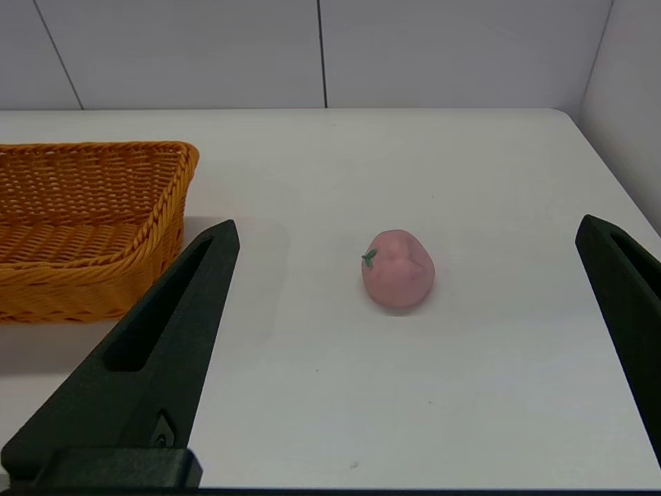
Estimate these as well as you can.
- Is it the spot at pixel (260, 325) or the spot at pixel (487, 468) that's farther from the camera?
- The spot at pixel (260, 325)
- Judge whether the spot at pixel (361, 98) lies more than 500 mm away from the camera. Return a boolean.
- True
- What's the z-distance of the spot at pixel (82, 288) from the camera in millimetres?
- Approximately 389 mm
